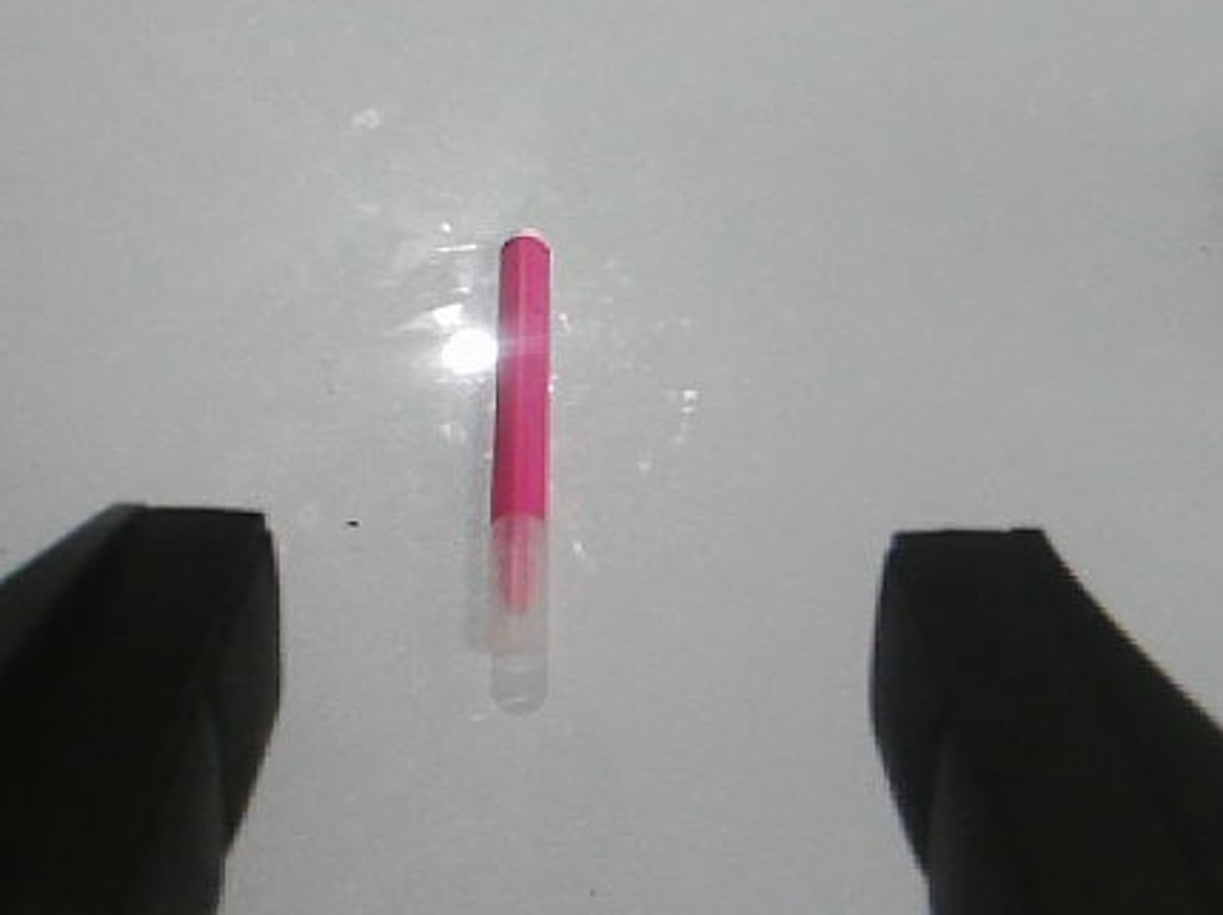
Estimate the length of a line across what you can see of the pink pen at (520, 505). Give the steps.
Real size ~ 14.2 cm
Edges: (520, 235), (520, 708)
Apparent size = 708 - 235 = 473 px
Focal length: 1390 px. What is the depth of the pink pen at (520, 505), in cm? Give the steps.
Distance = focal length * real size / apparent size = 1390 * 14.2 / 473 = 41.7 cm
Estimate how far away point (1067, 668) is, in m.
0.092
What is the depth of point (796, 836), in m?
0.353
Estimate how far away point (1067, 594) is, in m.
0.100
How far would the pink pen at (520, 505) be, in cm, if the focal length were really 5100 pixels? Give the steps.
Distance = focal length * real size / apparent size = 5100 * 14.2 / 473 = 153.1 cm
